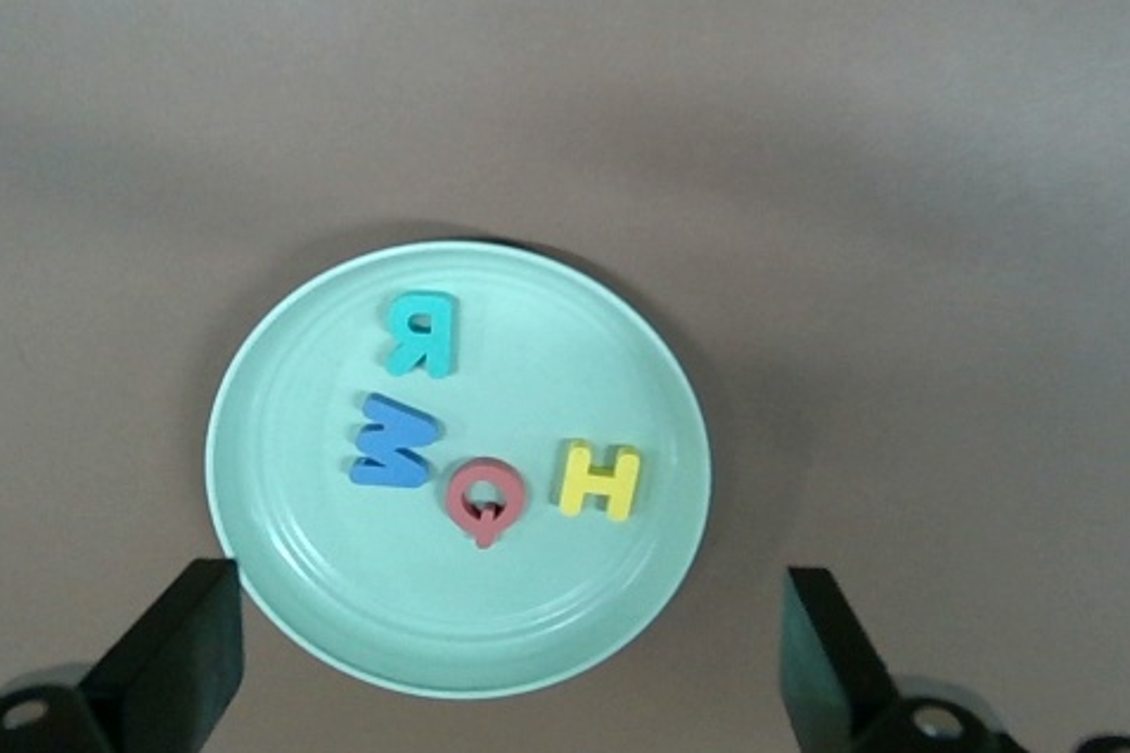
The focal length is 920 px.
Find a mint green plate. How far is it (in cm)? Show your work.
Position in the image: (366, 574)
Endpoints: (207, 470), (709, 470)
Size in pixels = 709 - 207 = 502 px
Actual size ~ 19.9 cm
Depth = focal length * actual size / size in pixels = 920 * 19.9 / 502 = 36.5 cm
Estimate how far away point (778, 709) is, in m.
0.428
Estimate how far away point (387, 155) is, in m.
0.358
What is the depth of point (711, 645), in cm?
41.8
